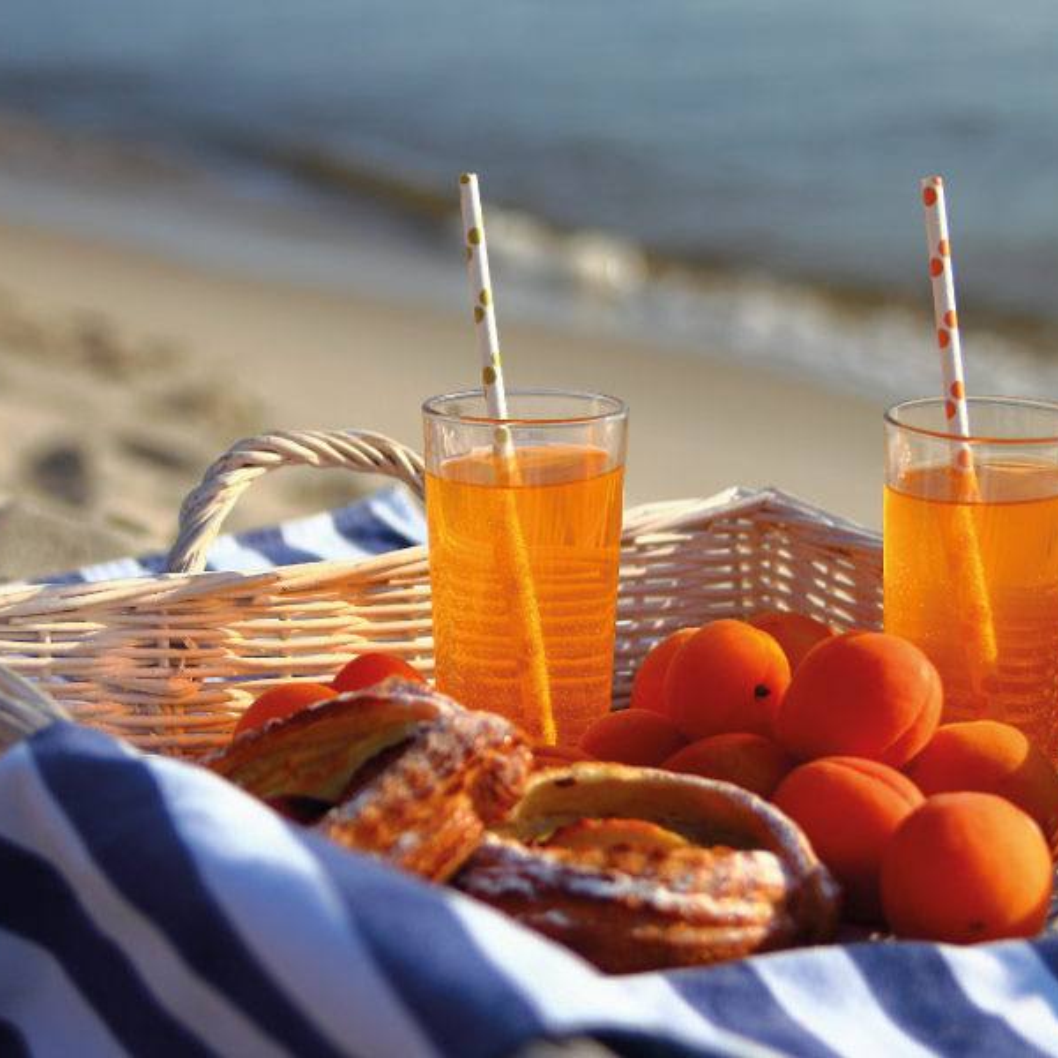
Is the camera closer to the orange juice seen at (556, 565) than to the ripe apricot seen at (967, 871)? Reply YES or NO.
NO.

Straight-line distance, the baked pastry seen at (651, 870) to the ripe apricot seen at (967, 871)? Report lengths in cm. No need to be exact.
9 centimeters.

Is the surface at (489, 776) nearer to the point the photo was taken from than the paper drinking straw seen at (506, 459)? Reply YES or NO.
YES.

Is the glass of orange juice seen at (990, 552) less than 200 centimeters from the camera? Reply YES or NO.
YES.

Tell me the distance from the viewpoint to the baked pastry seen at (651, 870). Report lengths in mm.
738 millimeters.

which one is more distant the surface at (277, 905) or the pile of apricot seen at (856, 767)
The pile of apricot seen at (856, 767).

